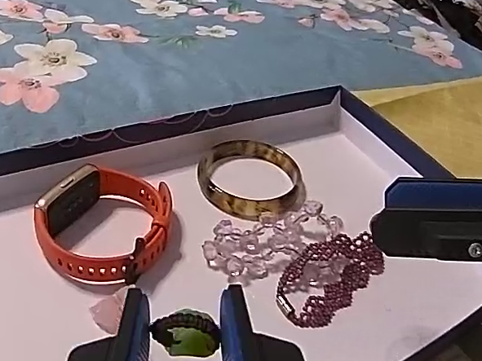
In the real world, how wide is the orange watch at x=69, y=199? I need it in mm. 66mm.
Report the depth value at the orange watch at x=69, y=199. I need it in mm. 250mm.
